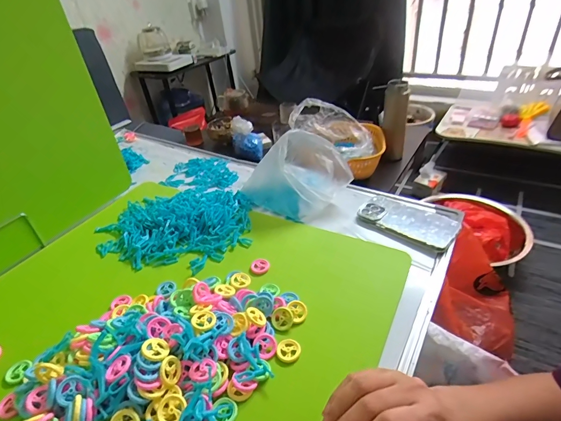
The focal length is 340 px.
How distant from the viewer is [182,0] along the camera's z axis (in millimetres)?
1626

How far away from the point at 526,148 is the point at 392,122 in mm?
710

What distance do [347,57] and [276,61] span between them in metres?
0.345

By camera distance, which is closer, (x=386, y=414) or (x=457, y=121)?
(x=386, y=414)

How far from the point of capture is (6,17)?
0.559 metres

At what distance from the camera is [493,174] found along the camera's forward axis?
147.8cm

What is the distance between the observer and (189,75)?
1814mm

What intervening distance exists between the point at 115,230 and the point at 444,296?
0.768m

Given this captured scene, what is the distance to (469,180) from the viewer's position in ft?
4.833

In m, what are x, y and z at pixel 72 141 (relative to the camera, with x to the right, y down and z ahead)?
(-0.404, -0.134, 0.662)

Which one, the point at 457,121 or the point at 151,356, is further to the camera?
the point at 457,121

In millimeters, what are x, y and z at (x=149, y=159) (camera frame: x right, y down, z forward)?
(-328, -127, 855)

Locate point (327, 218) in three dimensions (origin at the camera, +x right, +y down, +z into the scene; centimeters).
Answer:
(8.7, 1.5, 62.6)

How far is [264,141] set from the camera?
1082mm

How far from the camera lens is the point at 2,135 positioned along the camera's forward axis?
0.626 metres

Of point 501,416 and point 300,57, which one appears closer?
point 501,416

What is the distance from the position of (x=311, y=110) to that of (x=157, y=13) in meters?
1.114

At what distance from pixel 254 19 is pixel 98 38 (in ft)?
3.081

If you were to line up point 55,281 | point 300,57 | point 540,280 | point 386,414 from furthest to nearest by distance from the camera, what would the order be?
point 300,57
point 540,280
point 55,281
point 386,414

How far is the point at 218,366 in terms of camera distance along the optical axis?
15.58 inches

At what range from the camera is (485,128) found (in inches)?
52.68

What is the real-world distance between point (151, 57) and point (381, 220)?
4.508 ft

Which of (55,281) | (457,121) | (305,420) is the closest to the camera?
(305,420)
